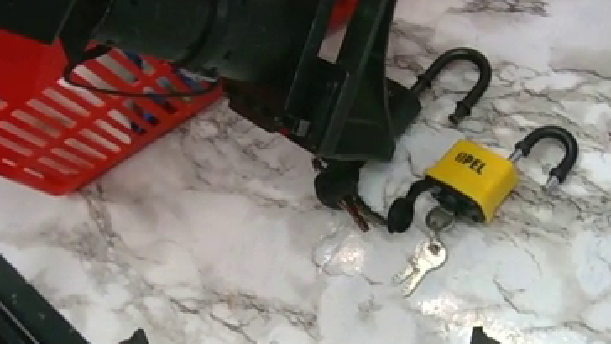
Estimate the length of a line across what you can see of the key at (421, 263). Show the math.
Actual span ≈ 3.6 cm
Endpoints: (400, 283), (442, 244)
Span in the image = √((442 − 400)² + (283 − 244)²) = 57 px
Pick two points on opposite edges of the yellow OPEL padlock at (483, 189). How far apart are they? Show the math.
Actual span ≈ 4.9 cm
Endpoints: (476, 142), (488, 220)
Span in the image = √((488 − 476)² + (220 − 142)²) = 79 px
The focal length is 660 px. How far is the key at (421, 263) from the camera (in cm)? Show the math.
Depth = focal length × actual span ÷ span in the image = 660 × 3.6 ÷ 57 = 41.7 cm
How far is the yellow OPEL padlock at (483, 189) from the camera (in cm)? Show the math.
Depth = focal length × actual span ÷ span in the image = 660 × 4.9 ÷ 79 = 40.9 cm
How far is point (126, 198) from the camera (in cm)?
55.3
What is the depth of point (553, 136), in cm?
40.6
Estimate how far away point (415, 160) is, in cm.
44.9
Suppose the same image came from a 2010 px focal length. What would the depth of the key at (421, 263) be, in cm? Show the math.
Depth = focal length × actual span ÷ span in the image = 2010 × 3.6 ÷ 57 = 126.9 cm
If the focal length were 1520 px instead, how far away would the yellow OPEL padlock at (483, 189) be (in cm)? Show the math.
Depth = focal length × actual span ÷ span in the image = 1520 × 4.9 ÷ 79 = 94.3 cm
